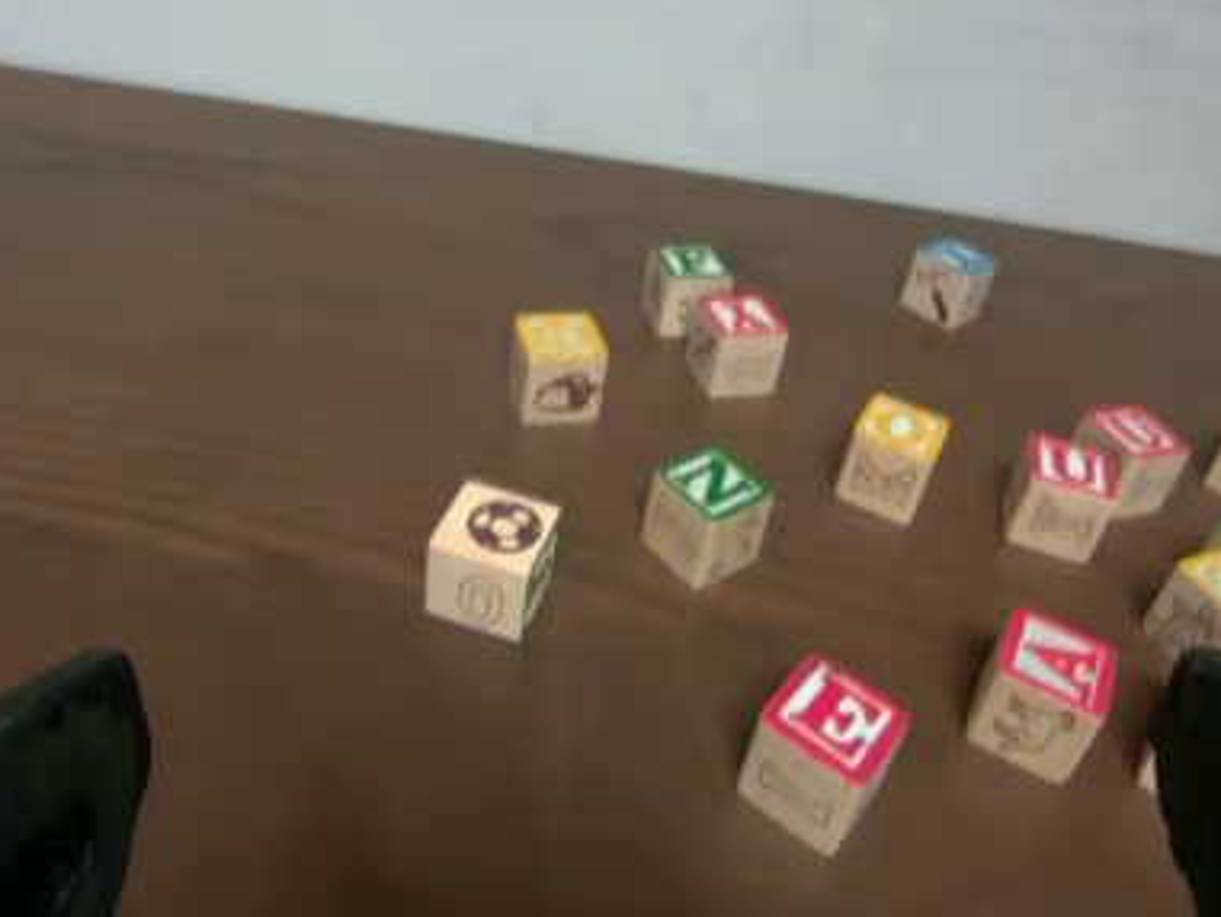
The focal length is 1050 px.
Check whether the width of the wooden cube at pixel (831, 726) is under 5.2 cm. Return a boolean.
True
